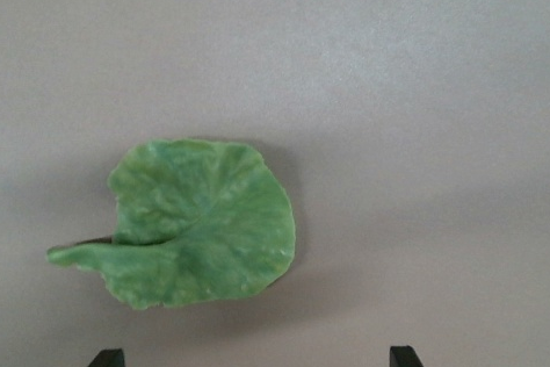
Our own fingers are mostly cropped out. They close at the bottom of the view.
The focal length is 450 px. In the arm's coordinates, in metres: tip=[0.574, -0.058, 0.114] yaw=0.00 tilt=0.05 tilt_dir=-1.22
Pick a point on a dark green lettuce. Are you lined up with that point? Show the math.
Dark green lettuce: pixel (198, 224)
Going straight down, the gripper lands at: (265, 255)
Offset right in the picture ≈ -0.040 m
Offset up in the picture ≈ 0.021 m
Picture right, in the arm's axes = (cos(yaw), sin(yaw)) = (cos(0.00), sin(0.00)) = (1.000, 0.000)
Picture up, in the arm's axes = (-sin(yaw), cos(yaw)) = (0.000, 1.000)
Move = offset right × picture right + offset up × picture up = -0.040 × (1.000, 0.000) + 0.021 × (0.000, 1.000) = (-0.040, 0.021) m
New position = tip + move = (0.574, -0.058) + (-0.040, 0.021) = (0.534, -0.037) m
Length of the move = √((-0.040)² + 0.021²) = 0.045 m
Lined up (within 0.02 m)? 0.045 ≥ 0.02, so no
